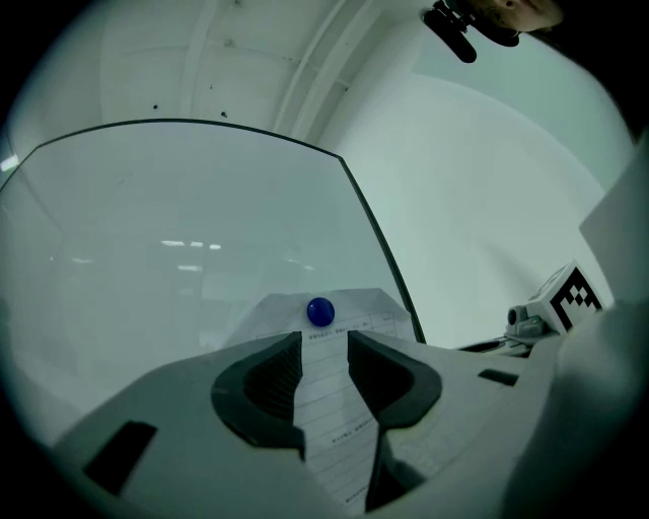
From the viewpoint of this photo, pixel 232,237 is 15.1 centimetres away.
Pixel 199,215 sits 14.4 centimetres from the camera.
Of the pair pixel 192,214 and pixel 342,151, the one farther out is pixel 342,151.
When pixel 325,158 and pixel 431,280 are compared by camera distance, the farther is pixel 431,280.
